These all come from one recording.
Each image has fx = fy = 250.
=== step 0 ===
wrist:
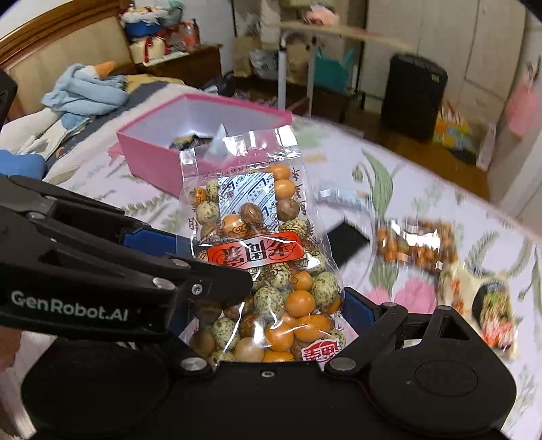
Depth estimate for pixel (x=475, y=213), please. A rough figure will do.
392 millimetres
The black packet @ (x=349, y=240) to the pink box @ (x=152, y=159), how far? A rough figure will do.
351 millimetres
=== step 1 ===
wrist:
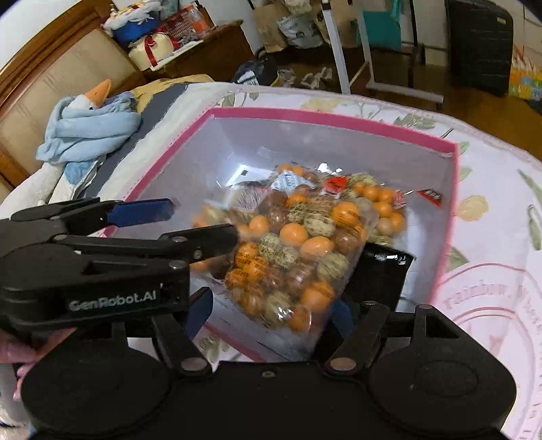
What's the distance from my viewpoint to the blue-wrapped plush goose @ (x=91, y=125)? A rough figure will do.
545 millimetres
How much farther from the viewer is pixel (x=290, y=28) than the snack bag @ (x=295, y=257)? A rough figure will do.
940 millimetres
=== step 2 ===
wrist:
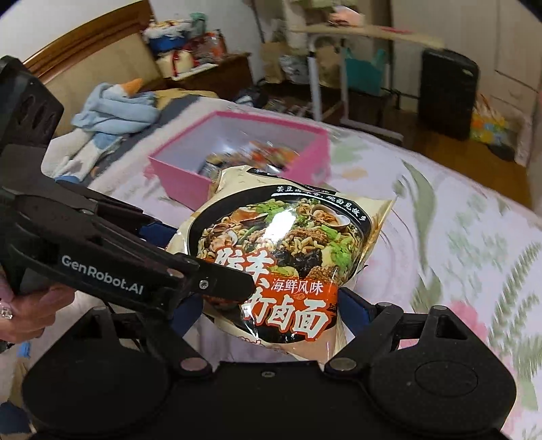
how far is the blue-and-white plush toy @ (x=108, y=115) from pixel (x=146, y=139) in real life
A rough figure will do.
214 millimetres
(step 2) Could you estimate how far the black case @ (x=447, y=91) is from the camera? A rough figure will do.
983 millimetres
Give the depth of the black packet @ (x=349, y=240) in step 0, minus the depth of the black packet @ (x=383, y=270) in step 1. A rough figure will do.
212 millimetres
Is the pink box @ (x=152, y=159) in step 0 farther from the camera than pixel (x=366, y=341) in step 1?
yes
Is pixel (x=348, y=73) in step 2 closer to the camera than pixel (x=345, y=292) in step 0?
no
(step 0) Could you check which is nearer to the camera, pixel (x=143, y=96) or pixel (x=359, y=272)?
pixel (x=359, y=272)
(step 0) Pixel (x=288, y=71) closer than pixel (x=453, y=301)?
no
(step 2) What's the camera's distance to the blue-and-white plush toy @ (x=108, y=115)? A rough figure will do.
753 millimetres
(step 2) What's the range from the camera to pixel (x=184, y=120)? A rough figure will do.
819 millimetres
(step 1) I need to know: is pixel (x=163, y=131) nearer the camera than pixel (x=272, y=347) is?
no
